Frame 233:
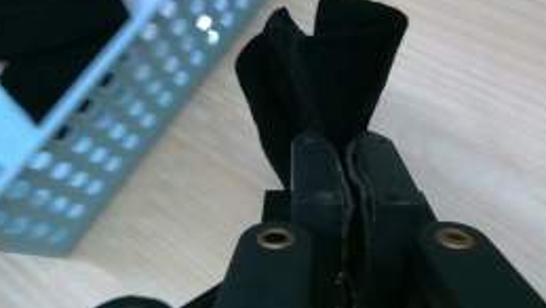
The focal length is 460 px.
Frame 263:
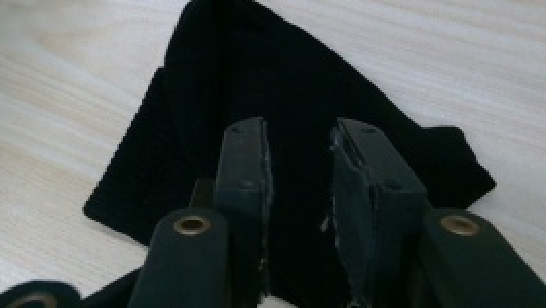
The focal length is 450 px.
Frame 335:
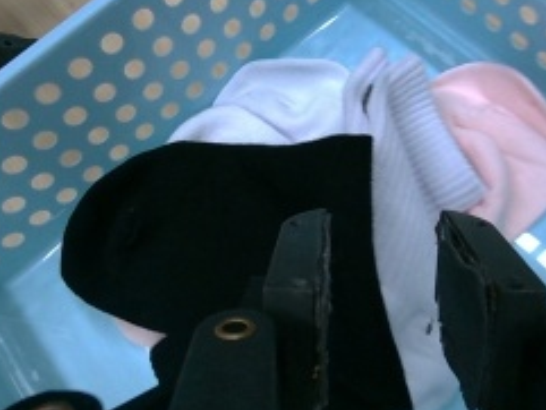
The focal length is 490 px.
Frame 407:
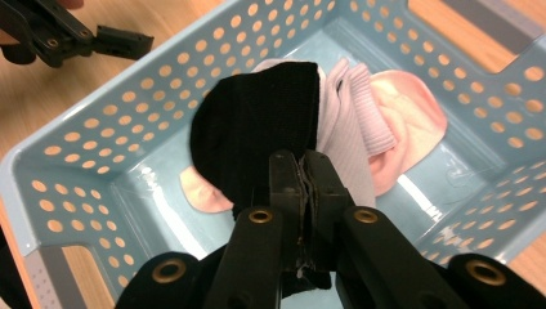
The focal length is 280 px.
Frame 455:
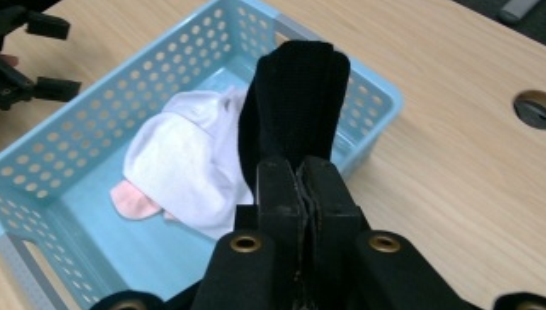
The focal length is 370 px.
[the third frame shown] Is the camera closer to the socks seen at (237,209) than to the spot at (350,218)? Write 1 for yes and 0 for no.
0
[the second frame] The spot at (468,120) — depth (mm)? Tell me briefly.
183 millimeters, roughly.
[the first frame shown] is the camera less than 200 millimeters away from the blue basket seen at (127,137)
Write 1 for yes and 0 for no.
0
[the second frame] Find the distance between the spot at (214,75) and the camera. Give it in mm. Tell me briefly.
Approximately 191 millimeters.
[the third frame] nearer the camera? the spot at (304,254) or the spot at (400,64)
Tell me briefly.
It's the spot at (304,254).
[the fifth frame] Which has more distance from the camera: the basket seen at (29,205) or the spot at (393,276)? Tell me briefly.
The basket seen at (29,205) lies farther out.
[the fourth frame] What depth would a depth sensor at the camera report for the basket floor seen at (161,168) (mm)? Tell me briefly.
Somewhere near 242 millimeters.
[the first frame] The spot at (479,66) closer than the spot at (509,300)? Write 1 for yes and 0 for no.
0
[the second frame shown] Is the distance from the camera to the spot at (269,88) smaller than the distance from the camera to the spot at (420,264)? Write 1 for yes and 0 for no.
0
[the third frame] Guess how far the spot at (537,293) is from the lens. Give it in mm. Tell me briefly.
Depth: 67 millimeters.
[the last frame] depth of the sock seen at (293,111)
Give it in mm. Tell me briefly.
Depth: 135 millimeters.
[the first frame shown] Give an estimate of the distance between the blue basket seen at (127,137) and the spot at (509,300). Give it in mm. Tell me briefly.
Close to 220 millimeters.
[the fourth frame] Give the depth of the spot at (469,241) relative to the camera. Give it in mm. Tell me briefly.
Depth: 153 millimeters.
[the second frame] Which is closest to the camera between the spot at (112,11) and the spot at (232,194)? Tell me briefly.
Closer: the spot at (232,194)
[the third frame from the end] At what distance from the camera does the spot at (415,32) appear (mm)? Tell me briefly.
The spot at (415,32) sits about 245 millimeters away.
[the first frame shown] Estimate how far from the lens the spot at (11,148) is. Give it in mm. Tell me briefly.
Close to 291 millimeters.
